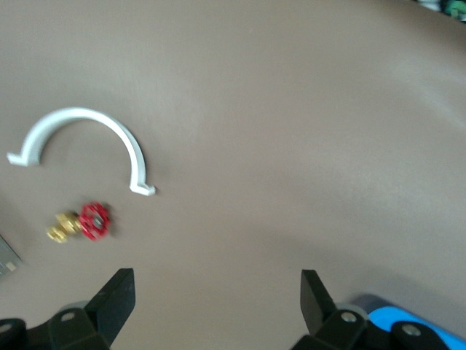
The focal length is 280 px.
> Would the gripper still be short of the white curved clamp near (86, 114) after advancing 10 centimetres in the direction it points? Return a boolean.
true
> I need to line up with the white curved clamp near (86, 114). How far sideways?
left: 19.3 centimetres
> To aim the TCP right at the white curved clamp near (86, 114), is that up or down in the image?
up
